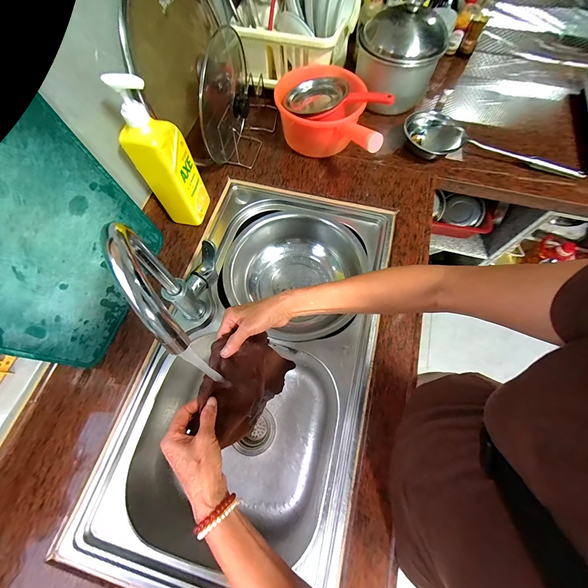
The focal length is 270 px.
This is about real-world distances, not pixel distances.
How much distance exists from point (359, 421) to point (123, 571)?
42.7 centimetres

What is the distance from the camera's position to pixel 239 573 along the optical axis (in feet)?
0.816

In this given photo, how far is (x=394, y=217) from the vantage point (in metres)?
0.632

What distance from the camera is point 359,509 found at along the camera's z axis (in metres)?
0.415

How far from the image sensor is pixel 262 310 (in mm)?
362

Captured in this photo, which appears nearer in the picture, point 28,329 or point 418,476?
point 418,476

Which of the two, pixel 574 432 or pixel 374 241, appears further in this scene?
pixel 374 241

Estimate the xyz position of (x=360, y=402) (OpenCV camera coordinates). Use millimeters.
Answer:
(121, 199, 485)

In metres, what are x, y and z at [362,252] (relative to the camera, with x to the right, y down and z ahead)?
(0.162, -0.098, 0.628)

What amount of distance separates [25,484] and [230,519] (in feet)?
1.329

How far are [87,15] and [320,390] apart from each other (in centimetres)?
78.8

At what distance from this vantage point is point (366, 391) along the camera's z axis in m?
0.485

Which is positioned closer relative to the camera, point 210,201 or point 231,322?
point 231,322

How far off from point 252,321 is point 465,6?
1251mm

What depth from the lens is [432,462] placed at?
32.0 cm

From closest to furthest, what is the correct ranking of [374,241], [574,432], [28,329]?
[574,432] → [28,329] → [374,241]

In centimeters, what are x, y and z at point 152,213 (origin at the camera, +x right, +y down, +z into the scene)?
(-31.0, -17.7, 58.0)

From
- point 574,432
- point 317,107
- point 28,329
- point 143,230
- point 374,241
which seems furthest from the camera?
point 317,107

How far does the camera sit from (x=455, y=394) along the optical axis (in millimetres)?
379

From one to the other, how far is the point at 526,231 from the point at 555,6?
71.5 centimetres

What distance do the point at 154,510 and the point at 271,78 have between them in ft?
3.381

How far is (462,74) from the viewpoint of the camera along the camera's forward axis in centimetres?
101.0

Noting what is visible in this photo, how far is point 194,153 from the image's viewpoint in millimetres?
675
